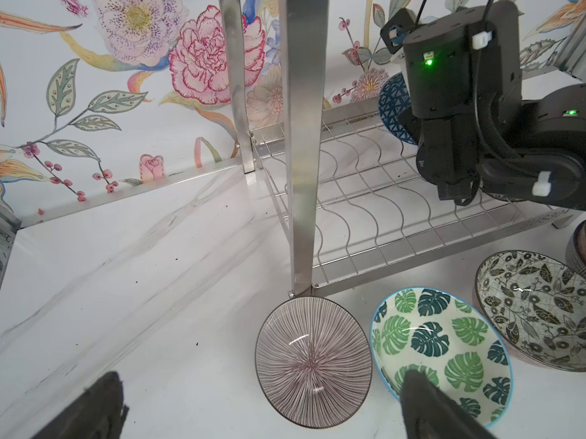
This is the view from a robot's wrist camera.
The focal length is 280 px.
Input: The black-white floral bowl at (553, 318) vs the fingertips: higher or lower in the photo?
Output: Higher.
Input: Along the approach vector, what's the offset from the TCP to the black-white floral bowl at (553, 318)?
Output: Approx. 16.8 centimetres.
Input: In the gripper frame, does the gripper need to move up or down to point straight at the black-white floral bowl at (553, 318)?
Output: Down.
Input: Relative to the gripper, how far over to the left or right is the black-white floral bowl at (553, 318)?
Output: Right: 32.1 centimetres.
